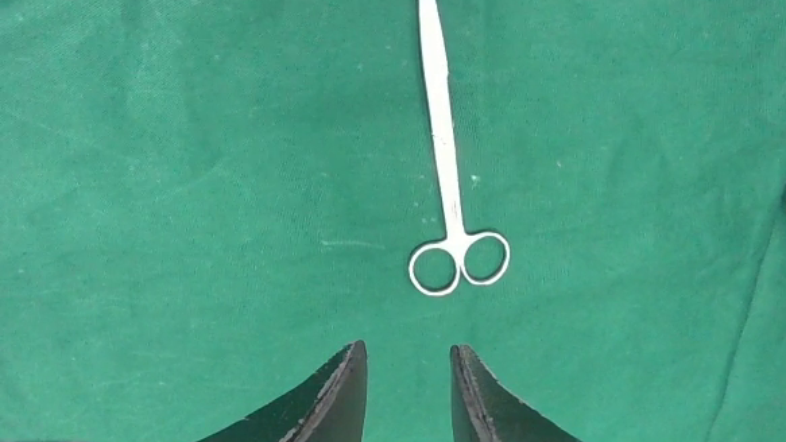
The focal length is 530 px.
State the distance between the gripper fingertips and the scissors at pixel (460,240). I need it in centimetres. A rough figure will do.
13 centimetres
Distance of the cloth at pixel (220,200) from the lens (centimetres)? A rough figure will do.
24 centimetres
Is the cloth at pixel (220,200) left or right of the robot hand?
left
